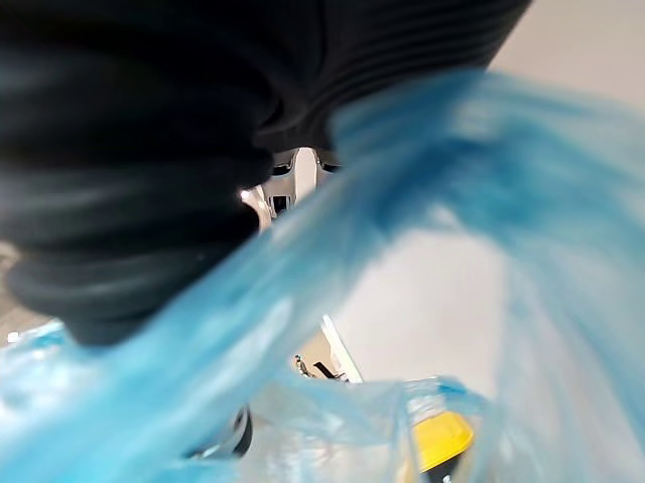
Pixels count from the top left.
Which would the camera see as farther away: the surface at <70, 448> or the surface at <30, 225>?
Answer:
surface at <70, 448>
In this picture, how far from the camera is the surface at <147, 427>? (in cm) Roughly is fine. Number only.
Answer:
7
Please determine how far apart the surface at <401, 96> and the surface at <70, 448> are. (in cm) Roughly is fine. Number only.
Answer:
11
